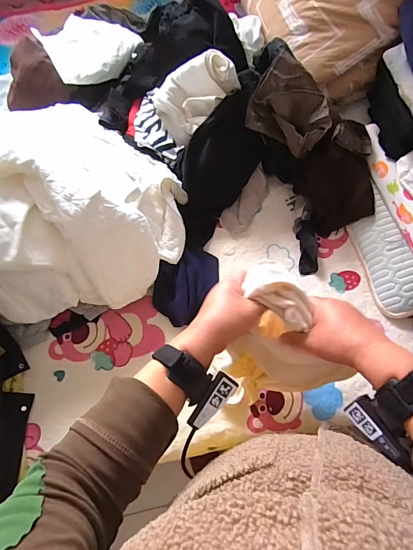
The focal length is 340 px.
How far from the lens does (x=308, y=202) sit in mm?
960

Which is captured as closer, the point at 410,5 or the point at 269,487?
the point at 269,487

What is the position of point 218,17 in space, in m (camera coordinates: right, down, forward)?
(0.031, -0.675, 0.896)

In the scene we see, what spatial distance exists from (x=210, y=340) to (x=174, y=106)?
0.786 metres

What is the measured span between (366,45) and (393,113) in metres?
0.206

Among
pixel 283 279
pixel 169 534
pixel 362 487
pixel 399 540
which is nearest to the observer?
pixel 399 540

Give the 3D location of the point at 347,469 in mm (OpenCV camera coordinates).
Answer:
(116, 160, 282)

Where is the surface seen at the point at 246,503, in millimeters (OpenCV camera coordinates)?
(25, 144, 215)

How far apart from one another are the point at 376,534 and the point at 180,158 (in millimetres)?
911

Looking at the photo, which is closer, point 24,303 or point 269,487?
point 269,487

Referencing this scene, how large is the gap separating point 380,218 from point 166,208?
0.590 m

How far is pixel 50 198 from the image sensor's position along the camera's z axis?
74.1 centimetres

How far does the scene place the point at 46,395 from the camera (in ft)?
2.863

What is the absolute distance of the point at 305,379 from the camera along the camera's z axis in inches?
19.02

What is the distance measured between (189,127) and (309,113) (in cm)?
32.7

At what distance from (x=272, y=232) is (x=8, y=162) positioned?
702 millimetres

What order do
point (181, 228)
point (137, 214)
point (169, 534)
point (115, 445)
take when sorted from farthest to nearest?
point (181, 228)
point (137, 214)
point (115, 445)
point (169, 534)

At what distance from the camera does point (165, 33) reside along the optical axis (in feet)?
3.081

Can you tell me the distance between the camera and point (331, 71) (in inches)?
37.49

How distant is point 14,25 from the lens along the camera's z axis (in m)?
1.436

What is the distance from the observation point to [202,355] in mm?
395

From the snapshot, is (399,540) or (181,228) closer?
(399,540)

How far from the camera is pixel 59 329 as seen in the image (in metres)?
0.928
